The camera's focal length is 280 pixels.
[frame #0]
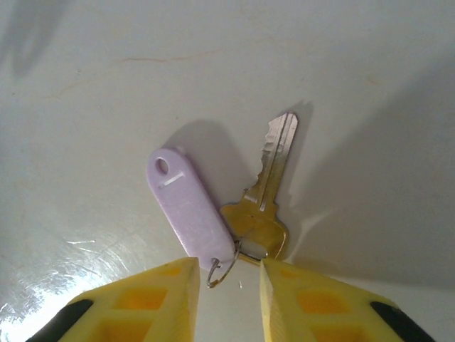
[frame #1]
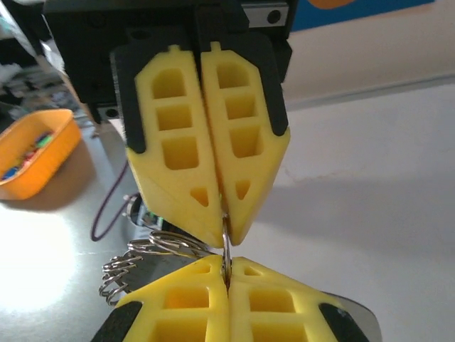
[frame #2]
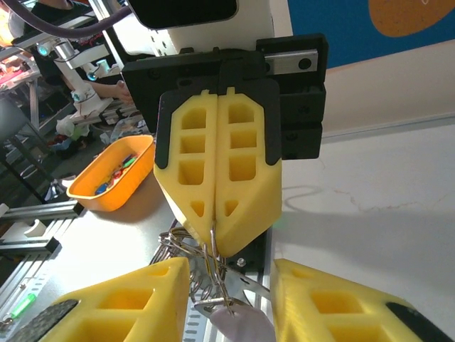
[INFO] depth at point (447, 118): 59.3 centimeters
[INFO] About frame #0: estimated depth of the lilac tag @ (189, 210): 9.8 centimeters
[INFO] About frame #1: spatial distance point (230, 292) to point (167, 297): 1.6 centimeters
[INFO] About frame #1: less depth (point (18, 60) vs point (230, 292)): Point (230, 292)
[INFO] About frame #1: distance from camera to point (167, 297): 6.8 centimeters
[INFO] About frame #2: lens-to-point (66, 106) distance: 345.1 centimeters
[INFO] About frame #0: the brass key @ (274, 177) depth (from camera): 8.6 centimeters
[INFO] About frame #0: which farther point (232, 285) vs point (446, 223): Point (232, 285)
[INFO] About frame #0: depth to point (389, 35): 6.6 centimeters
